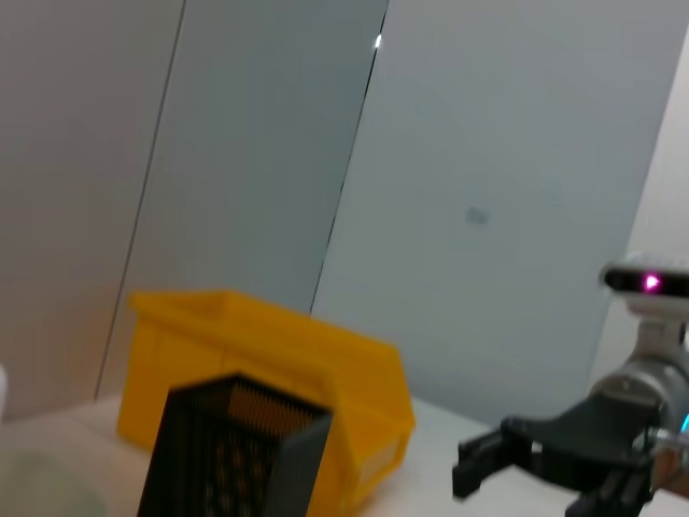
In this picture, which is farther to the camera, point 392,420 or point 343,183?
point 343,183

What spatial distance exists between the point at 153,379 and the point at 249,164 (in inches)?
11.50

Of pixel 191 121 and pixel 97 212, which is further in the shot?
pixel 191 121

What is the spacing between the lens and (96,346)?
1.910 ft

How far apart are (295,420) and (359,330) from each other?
56.7 cm

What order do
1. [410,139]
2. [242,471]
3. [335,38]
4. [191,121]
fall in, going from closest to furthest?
1. [242,471]
2. [191,121]
3. [335,38]
4. [410,139]

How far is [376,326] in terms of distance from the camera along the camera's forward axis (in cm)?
95.8

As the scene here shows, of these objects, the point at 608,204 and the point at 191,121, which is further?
the point at 608,204

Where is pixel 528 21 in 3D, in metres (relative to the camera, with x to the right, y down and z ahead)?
(0.259, -0.327, 0.898)

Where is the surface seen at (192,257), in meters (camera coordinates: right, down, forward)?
(-0.149, -0.004, 0.672)

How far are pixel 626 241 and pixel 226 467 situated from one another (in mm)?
723

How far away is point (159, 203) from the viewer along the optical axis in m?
0.607

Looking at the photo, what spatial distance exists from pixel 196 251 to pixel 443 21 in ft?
1.641

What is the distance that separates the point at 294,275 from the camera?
890 mm

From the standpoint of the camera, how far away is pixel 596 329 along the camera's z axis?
0.906 m

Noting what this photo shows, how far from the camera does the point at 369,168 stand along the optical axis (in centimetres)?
94.7

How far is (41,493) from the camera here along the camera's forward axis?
0.345 metres

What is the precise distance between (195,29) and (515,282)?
553mm

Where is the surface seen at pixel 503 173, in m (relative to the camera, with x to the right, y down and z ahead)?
(0.231, -0.122, 0.915)

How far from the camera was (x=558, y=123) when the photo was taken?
89.9cm

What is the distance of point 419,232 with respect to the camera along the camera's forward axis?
940 millimetres

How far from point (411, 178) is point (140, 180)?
18.05 inches

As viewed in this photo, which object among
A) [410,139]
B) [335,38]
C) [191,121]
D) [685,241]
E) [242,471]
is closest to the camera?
[242,471]
